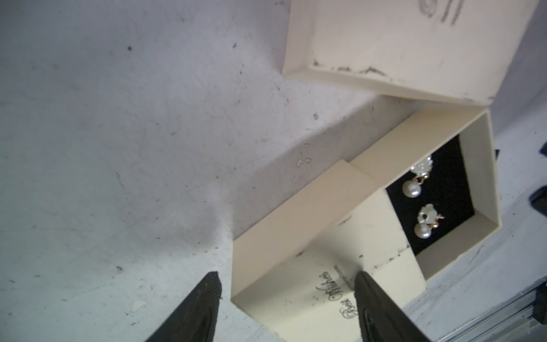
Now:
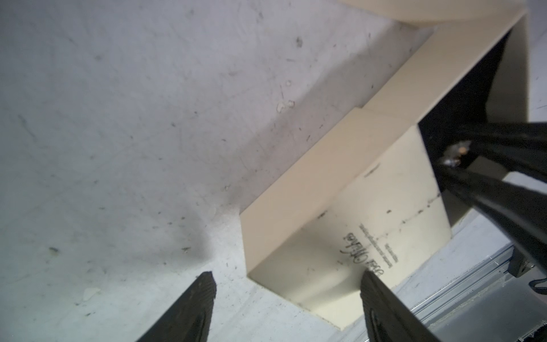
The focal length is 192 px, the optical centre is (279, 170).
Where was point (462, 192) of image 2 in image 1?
moved
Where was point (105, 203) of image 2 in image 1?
[160, 233]
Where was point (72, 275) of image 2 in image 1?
[127, 288]
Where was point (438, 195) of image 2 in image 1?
moved
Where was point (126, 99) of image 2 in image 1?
[187, 159]
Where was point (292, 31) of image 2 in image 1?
[311, 109]
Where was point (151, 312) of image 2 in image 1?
hidden
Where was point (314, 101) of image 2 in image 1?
[327, 157]
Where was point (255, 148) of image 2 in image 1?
[278, 193]
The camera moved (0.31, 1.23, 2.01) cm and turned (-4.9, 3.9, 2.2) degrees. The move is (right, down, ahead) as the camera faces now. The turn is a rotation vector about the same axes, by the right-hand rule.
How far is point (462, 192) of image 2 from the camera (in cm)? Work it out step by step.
In image 1: it moved, so can't triangulate
Depth ≈ 9.0 cm
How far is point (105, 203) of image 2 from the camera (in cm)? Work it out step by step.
In image 1: (160, 233)
Lens distortion: small
Corrected for the turn = (160, 233) rotated by (4.9, -3.9, -2.2) degrees = (147, 222)
Disparity in x = 147 - 105 = 42 px
Pixels from centre = 147 - 279 = -132 px
Depth = (focal length * move right - pixels from centre * move ahead) / disparity = (192 * 0.31 - (-132) * 2.01) / 42 = (59.52 - (-265.32)) / 42 = 324.84 / 42 = 7.7 cm
